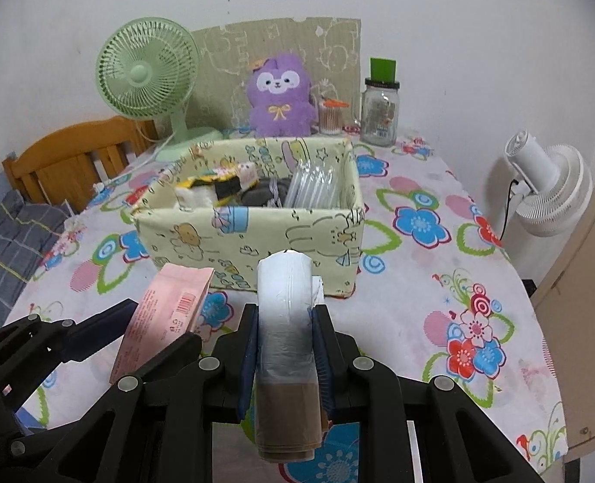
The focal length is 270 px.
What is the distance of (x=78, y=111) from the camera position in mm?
561

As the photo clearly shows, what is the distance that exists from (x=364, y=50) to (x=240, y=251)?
1.876ft

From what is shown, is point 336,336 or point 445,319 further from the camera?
point 445,319

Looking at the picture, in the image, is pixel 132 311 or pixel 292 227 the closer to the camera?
pixel 132 311

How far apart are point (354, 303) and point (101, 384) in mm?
256

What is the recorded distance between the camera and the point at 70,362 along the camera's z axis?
0.181 metres

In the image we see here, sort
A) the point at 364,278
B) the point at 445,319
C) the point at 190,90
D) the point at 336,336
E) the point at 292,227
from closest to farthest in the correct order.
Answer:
the point at 336,336 → the point at 292,227 → the point at 445,319 → the point at 364,278 → the point at 190,90

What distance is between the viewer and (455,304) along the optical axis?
23.2cm

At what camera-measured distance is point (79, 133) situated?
59.0cm

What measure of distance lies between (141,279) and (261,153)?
0.679ft

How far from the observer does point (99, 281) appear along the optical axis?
0.877 ft

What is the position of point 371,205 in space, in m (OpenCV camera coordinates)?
(0.102, -0.050, 0.358)

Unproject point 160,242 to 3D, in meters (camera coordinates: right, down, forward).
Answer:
(-0.120, 0.001, 0.213)

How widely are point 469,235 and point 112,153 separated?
91.5 centimetres

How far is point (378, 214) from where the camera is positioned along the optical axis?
1.123 ft

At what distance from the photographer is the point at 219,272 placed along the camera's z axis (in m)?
0.232

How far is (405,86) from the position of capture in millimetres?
539

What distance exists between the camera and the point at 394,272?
267mm

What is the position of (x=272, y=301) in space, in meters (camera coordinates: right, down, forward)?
(-0.011, 0.027, 0.116)

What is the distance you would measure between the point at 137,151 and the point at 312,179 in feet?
2.137

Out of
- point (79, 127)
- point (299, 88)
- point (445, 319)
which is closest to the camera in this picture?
point (445, 319)

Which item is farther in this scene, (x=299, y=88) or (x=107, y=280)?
(x=299, y=88)

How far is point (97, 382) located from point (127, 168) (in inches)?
20.04
